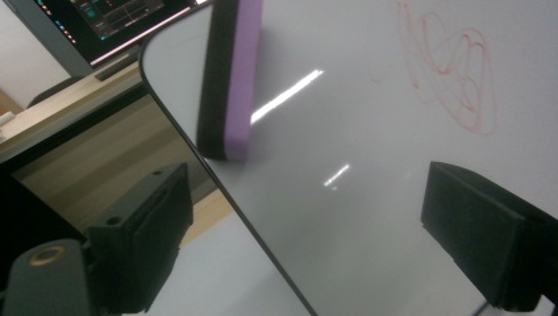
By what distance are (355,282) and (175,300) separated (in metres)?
0.236

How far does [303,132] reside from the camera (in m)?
0.205

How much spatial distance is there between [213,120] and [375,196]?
12.7 cm

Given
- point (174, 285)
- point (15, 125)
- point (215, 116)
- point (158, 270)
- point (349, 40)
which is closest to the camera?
point (158, 270)

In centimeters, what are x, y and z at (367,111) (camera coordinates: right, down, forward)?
(6.7, -3.5, 21.5)

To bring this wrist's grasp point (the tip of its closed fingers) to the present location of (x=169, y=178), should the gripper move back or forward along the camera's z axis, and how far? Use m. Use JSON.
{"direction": "back", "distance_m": 0.030}

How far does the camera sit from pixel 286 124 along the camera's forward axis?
20.4 cm

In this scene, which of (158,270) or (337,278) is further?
(337,278)

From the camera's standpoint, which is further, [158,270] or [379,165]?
[379,165]

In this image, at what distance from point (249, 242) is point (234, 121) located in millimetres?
242

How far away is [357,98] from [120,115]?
123.2 centimetres

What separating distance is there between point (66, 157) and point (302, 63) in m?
1.318

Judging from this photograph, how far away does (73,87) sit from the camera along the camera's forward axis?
1401mm

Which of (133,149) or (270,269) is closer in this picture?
(270,269)

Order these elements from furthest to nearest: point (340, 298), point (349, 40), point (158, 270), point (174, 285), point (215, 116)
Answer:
point (174, 285), point (349, 40), point (340, 298), point (215, 116), point (158, 270)

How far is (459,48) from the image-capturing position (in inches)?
9.30

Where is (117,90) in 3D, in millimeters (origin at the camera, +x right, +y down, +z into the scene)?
(-647, -273, 1139)

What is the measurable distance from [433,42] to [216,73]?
0.187 metres

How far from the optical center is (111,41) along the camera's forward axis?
1.436 metres

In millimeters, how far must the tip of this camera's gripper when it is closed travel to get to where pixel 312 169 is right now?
89

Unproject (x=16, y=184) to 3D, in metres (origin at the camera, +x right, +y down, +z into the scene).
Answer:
(-0.840, 0.086, 0.906)

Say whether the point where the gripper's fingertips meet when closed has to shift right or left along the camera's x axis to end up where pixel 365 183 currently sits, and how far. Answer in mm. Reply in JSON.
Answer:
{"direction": "right", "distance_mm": 52}

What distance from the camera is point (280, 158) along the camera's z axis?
200 mm

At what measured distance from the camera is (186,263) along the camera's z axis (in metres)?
0.366

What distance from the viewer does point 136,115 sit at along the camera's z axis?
4.020 ft

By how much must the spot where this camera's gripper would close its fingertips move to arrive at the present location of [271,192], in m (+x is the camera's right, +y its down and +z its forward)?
(-0.015, 0.016, 0.081)

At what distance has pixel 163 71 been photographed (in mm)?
200
